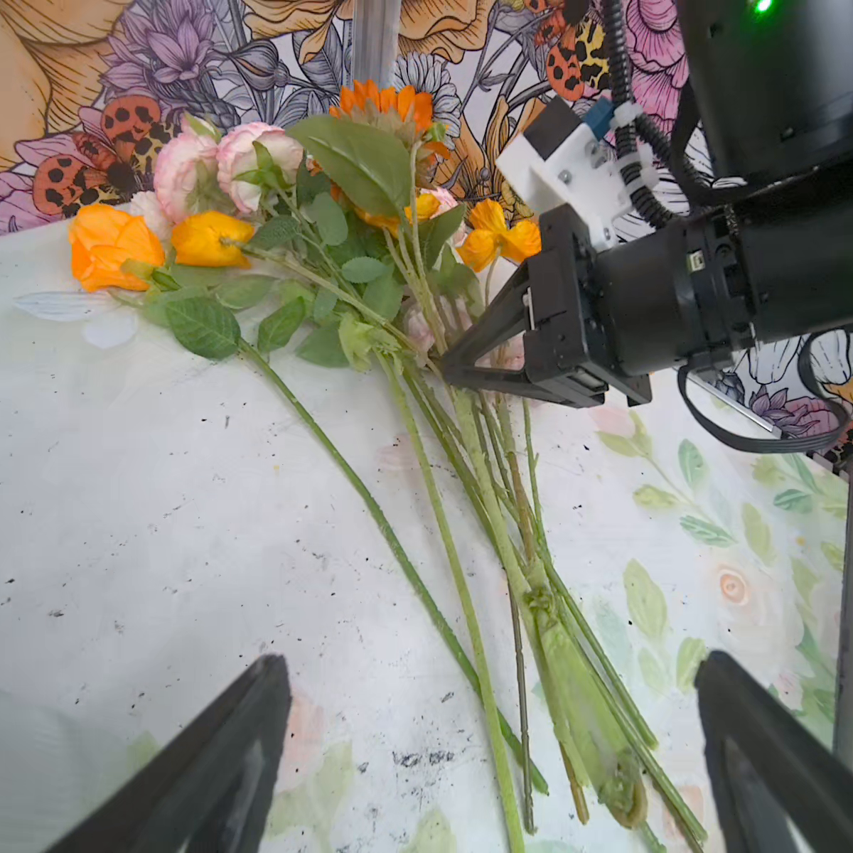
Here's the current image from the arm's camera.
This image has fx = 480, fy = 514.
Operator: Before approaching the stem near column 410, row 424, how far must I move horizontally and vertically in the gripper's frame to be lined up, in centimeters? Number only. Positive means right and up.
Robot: -6.7, -8.6
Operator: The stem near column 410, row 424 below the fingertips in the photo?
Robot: no
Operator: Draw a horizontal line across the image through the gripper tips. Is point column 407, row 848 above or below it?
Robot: below
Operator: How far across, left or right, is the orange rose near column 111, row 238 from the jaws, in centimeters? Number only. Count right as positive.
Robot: -28.8
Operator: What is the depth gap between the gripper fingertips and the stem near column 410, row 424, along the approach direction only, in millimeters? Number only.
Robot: 264
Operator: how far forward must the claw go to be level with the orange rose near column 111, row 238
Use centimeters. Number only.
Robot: 31.2
